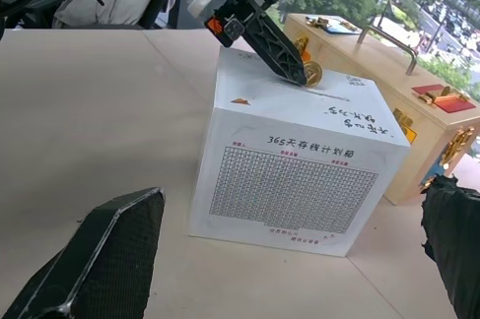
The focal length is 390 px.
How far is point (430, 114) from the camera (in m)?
0.416
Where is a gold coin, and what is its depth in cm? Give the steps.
Pixel: (312, 69)
Edges: (312, 61), (315, 86)
Size in the image = sqrt((315 - 312)^2 + (86 - 61)^2) = 25 px
Actual size: about 2.4 cm
Distance from the camera = focal length * actual size / size in the image = 390 * 2.4 / 25 = 37.4 cm
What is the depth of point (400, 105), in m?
0.439
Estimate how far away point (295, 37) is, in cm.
54.0
